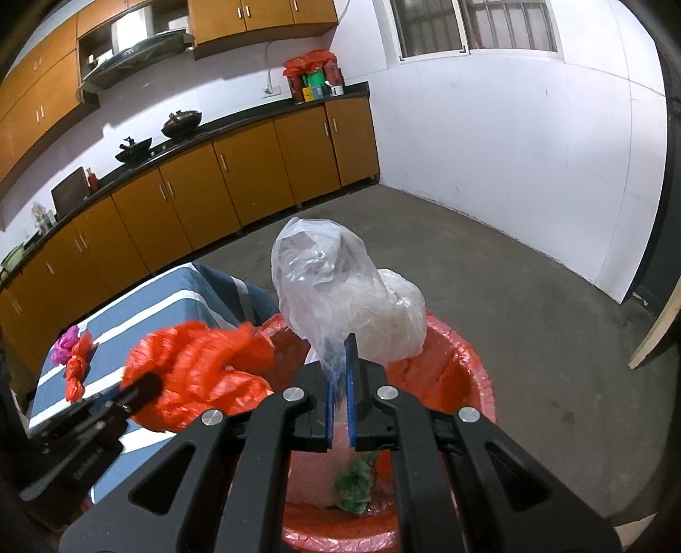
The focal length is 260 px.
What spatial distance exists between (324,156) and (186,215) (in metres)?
1.03

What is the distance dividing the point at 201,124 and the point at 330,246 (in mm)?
2214

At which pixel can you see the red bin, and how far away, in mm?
(460, 370), 232 mm

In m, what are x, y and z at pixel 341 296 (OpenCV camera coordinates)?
(0.000, 0.008, 0.111)

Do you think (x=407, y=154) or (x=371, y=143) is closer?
(x=407, y=154)

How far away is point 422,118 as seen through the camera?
1.34 m

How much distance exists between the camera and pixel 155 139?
4.844 ft

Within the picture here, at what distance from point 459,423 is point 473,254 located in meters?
1.24

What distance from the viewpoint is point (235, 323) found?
1.741ft

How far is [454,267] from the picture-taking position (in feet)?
3.58

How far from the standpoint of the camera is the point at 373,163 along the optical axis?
6.374 ft

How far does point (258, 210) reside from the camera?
5.598ft

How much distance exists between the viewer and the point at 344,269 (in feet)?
0.38

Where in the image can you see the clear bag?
[341, 294]

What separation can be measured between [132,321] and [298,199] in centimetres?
157.1

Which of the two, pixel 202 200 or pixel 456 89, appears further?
pixel 202 200

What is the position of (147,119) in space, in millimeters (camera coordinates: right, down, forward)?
(-1510, -1225, 1354)

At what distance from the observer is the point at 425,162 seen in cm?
151.4

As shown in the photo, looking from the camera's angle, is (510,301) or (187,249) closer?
(510,301)
